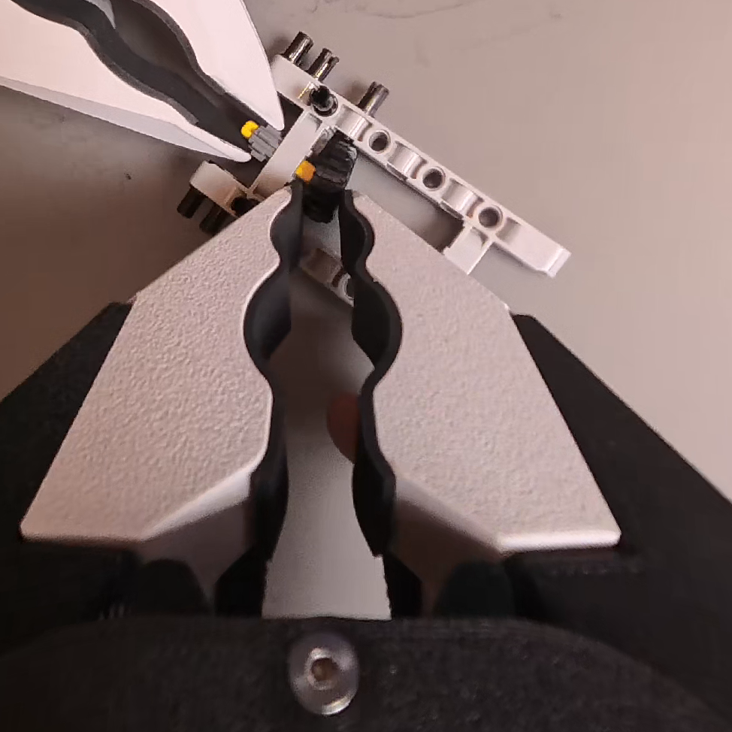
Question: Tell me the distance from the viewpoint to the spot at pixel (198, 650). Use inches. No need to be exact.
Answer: 2 in

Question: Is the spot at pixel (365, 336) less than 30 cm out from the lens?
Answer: Yes

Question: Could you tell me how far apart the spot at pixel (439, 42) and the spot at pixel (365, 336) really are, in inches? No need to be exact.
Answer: 3 in

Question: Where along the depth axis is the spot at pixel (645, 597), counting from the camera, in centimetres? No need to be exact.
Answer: 7 cm

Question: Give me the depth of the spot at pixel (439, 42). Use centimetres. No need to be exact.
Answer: 14 cm

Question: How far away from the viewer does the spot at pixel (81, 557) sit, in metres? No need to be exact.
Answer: 0.06 m

